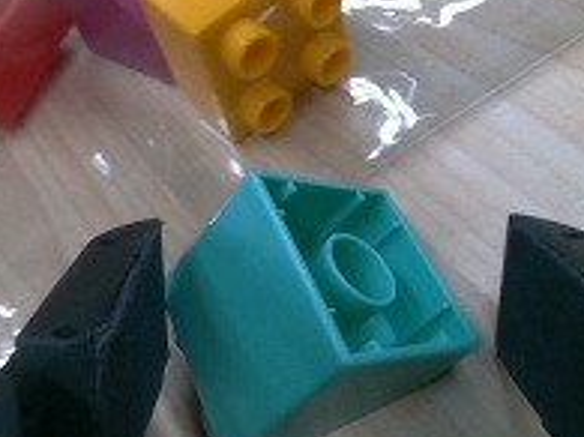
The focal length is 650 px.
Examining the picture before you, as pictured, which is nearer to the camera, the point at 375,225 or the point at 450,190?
the point at 375,225

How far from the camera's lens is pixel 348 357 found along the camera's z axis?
0.083 m

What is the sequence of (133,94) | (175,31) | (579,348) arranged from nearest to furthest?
(579,348) < (175,31) < (133,94)

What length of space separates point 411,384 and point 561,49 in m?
0.077

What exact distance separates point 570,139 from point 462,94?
0.073 ft

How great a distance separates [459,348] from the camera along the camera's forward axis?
87 millimetres

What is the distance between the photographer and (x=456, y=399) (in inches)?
4.12

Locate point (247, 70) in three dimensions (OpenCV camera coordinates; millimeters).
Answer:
(-8, -26, 113)

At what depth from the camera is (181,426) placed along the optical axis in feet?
0.356

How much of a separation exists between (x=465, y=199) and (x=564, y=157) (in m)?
0.020

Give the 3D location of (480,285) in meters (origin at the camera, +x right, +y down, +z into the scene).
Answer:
(0.032, 0.012, 0.113)

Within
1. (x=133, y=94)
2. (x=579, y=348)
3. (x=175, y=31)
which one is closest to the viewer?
(x=579, y=348)

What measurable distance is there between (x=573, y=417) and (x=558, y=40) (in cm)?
8.7

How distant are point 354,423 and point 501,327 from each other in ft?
0.092

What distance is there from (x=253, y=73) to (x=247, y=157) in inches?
0.87

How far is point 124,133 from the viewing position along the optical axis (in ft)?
0.458

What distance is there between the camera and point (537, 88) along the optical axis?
0.130 m

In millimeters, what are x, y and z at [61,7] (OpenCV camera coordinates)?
(-50, -45, 138)

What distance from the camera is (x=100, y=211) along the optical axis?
0.430 ft

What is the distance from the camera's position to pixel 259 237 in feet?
0.260

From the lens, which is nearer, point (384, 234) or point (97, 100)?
point (384, 234)

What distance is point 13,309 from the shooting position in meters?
0.123

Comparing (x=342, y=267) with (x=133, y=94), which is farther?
(x=133, y=94)
